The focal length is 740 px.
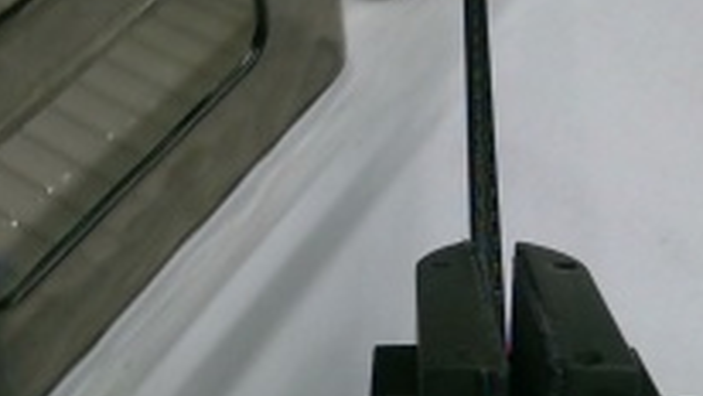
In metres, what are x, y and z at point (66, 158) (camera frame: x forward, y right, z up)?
(0.198, -0.072, 0.009)

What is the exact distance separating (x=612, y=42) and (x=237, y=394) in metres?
0.144

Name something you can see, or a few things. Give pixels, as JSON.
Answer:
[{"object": "thin black chopstick", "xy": [476, 90]}]

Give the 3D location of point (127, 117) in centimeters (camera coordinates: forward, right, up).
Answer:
(20.4, -5.8, 2.1)

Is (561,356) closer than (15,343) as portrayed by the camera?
Yes

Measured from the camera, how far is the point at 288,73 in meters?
0.187

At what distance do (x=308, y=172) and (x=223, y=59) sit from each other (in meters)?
0.046

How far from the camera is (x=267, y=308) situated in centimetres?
17.2

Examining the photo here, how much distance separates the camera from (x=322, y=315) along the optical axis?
0.558 feet

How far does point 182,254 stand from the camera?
182mm

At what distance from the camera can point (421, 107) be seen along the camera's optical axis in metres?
0.204

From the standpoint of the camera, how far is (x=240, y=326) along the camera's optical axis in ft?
0.558

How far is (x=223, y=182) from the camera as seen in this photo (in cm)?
18.4

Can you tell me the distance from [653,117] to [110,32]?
0.139 metres

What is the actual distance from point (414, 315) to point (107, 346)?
69mm

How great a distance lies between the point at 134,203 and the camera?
15.7 centimetres

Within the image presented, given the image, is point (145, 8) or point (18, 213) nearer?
point (145, 8)

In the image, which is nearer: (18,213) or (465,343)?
(465,343)
